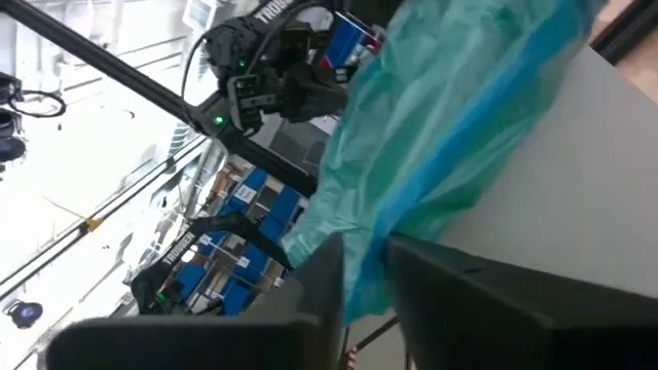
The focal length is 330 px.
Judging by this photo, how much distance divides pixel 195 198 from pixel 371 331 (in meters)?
3.267

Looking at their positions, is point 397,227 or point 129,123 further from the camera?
point 129,123

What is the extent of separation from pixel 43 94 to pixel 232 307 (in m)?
2.495

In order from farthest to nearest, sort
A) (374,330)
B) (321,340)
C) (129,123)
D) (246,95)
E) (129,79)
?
(129,123), (374,330), (129,79), (246,95), (321,340)

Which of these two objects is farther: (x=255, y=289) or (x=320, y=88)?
(x=255, y=289)

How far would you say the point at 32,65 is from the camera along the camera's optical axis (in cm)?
258.6

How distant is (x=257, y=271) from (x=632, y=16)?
3.767m

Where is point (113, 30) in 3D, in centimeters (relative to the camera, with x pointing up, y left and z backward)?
(148.3, 204.6, -311.3)

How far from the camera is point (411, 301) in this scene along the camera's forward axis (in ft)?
0.269

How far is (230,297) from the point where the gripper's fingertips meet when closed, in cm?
380.0

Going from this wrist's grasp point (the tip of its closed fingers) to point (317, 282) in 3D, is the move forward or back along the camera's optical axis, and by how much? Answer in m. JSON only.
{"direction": "back", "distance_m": 0.039}

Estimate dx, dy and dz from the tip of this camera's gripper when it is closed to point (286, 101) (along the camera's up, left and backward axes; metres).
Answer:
(0.119, 0.062, -0.278)

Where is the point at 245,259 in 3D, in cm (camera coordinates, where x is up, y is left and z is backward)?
(-83.4, 98.3, -384.5)

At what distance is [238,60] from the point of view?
442 mm

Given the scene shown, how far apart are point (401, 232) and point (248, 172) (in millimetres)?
4786

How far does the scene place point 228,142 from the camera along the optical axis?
0.470m

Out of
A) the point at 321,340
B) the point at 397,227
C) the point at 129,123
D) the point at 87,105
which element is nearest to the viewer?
the point at 321,340

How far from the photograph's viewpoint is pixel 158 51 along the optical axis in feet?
12.895

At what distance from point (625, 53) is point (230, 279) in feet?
12.392

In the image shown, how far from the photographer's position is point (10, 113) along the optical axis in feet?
7.554

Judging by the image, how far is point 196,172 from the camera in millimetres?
4793

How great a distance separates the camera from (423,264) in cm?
7.7

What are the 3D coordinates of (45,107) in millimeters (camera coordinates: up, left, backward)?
(625, 2223, -2576)

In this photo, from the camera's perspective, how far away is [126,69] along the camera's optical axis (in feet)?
2.248

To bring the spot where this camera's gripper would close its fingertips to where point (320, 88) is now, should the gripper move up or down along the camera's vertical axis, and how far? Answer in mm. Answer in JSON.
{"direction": "up", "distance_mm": 128}

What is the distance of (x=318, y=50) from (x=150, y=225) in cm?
478.5

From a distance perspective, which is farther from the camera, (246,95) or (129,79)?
(129,79)
